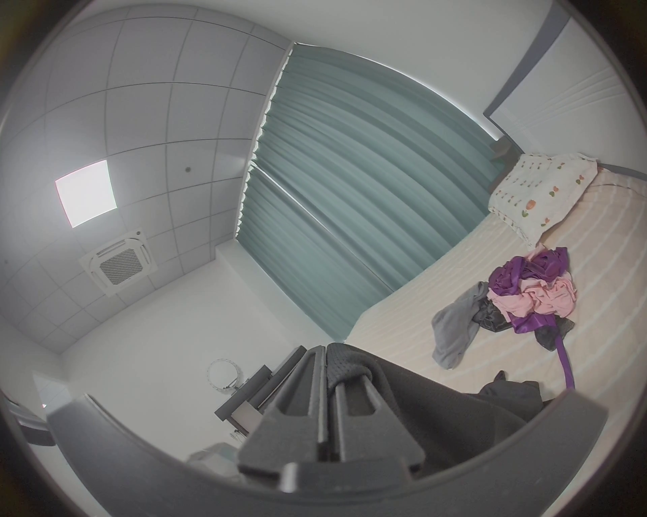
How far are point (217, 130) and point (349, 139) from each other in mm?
1490

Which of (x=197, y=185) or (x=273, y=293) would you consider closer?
(x=197, y=185)

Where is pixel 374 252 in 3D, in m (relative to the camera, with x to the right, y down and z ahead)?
(0.554, -0.071, 1.834)

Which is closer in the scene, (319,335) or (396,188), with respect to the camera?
(396,188)

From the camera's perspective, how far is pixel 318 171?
5.808ft

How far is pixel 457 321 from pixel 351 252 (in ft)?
5.12

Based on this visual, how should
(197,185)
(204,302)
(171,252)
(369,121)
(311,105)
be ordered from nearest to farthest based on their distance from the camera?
1. (369,121)
2. (311,105)
3. (197,185)
4. (171,252)
5. (204,302)

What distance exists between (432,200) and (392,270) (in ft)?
2.72

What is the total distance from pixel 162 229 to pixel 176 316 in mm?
1479

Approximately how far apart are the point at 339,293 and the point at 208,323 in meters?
2.24

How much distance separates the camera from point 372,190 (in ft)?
5.13

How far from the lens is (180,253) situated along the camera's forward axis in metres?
2.37

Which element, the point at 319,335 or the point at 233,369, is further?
the point at 319,335

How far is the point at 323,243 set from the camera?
216.4 centimetres

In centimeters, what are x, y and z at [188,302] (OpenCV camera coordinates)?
(-234.4, 75.3, 254.0)

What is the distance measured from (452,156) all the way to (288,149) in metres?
1.70

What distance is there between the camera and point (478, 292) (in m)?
0.46

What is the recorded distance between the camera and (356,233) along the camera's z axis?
1854 millimetres

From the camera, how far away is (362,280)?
208.0cm

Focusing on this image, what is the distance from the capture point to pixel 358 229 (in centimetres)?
182.4

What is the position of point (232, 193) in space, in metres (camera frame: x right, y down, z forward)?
(-1.427, -1.022, 2.451)

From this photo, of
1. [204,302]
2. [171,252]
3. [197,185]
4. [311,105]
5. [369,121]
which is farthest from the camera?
[204,302]

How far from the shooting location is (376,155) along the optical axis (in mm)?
1399
